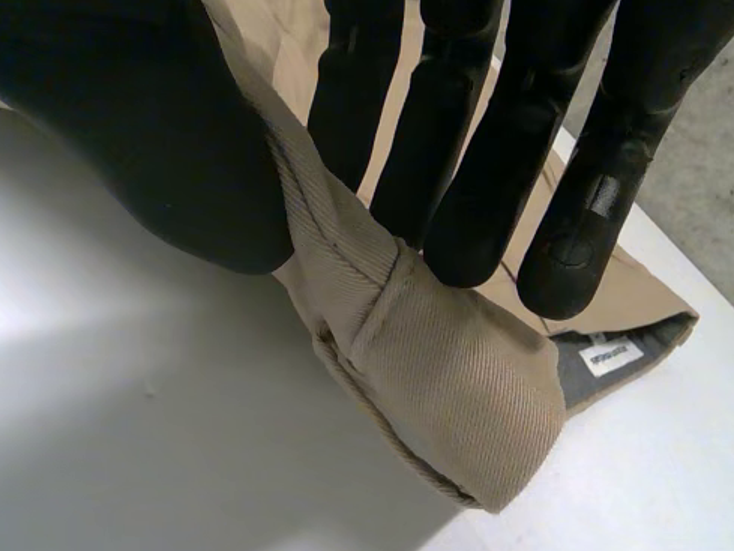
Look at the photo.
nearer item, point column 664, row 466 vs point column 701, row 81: point column 664, row 466
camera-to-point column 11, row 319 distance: 0.17 meters
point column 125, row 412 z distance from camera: 0.17 meters
